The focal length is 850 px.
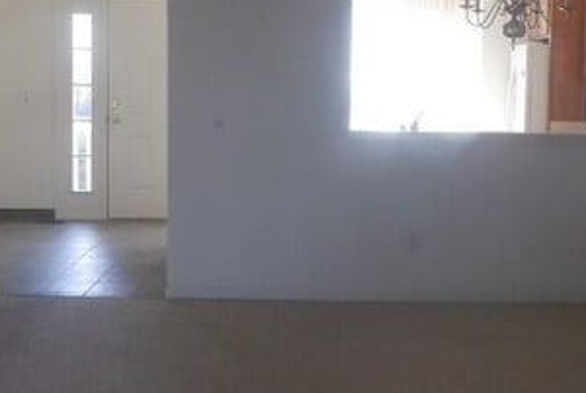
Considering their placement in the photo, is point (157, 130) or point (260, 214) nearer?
point (260, 214)

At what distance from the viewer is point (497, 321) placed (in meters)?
5.23

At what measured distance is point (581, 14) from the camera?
24.6 ft

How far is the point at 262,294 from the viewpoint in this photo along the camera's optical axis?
5730 millimetres

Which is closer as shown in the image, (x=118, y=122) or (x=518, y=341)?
(x=518, y=341)

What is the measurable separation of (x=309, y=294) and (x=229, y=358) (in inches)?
47.4

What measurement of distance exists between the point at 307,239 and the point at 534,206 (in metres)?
1.52

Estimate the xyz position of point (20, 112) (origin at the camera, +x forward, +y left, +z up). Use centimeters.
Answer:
(827, 261, 82)

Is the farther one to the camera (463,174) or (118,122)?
(118,122)

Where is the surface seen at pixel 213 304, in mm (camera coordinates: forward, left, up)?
(5633, 507, -689)

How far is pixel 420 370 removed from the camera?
4.44m

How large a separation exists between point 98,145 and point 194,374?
433cm

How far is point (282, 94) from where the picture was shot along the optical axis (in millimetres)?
5548

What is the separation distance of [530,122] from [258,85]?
3319 mm

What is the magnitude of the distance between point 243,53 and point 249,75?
0.15 metres

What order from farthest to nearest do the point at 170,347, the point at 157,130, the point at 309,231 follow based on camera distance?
1. the point at 157,130
2. the point at 309,231
3. the point at 170,347

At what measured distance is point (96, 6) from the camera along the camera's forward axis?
8.10 m

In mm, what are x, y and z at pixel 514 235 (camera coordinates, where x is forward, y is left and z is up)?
(5592, -1474, -259)

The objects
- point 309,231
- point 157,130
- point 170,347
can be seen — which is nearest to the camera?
point 170,347

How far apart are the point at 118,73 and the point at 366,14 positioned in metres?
2.45

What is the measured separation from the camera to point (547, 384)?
423 centimetres

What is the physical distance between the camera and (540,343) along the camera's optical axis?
484cm

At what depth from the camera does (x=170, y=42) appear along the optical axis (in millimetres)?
5519
